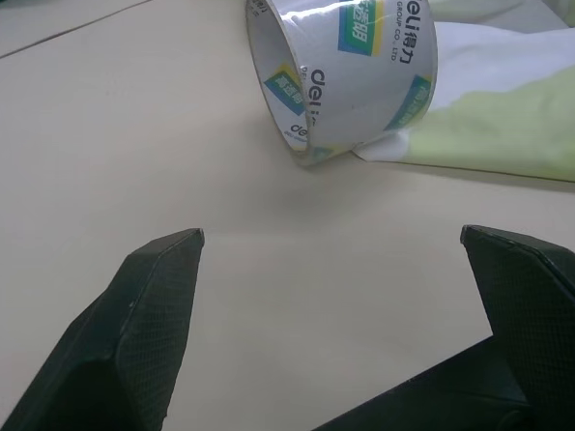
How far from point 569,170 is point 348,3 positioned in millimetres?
121

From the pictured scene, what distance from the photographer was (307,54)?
0.143m

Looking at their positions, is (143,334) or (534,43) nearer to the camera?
(143,334)

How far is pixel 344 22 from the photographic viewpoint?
0.142m

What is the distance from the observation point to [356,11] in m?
0.141

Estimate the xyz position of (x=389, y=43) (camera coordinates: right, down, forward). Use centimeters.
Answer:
(3.9, -6.6, 14.5)

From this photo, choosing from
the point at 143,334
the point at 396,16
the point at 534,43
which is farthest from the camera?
the point at 534,43

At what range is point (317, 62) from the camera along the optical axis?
143 millimetres

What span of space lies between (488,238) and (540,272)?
2.0 cm

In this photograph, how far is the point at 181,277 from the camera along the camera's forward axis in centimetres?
8.2

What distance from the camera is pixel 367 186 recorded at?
186 mm

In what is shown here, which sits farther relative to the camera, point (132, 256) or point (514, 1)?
point (514, 1)

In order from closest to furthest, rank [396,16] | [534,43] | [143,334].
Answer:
[143,334]
[396,16]
[534,43]

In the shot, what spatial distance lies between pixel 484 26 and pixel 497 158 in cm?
10.3

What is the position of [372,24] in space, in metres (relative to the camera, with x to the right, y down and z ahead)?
(0.032, -0.072, 0.142)

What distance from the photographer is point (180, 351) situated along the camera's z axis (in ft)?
0.261

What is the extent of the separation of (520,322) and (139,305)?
0.072 metres

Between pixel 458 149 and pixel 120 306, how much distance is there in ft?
0.559

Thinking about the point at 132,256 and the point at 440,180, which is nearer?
the point at 132,256

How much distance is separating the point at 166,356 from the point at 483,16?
0.260 m

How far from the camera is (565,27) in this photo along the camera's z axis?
0.222 m

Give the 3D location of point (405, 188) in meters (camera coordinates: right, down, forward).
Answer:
(0.056, -0.013, 0.182)

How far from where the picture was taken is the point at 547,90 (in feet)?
0.610
